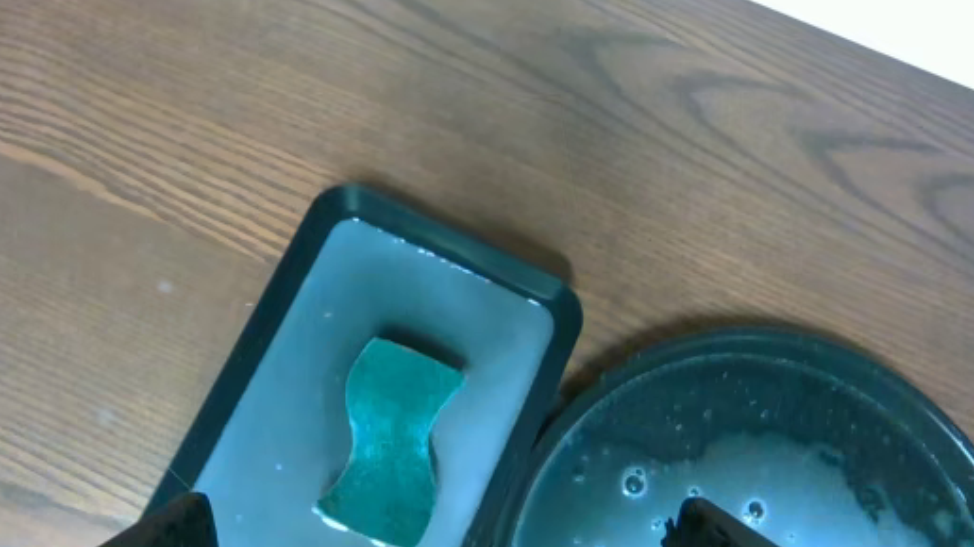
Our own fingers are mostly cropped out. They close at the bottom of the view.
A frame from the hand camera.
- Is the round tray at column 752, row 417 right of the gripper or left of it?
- Confirmed: right.
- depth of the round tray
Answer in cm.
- Roughly 41.7 cm.
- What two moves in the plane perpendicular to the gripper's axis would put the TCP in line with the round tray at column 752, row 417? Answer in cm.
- It's 21.0 cm to the right and 17.6 cm down in the gripper's frame.
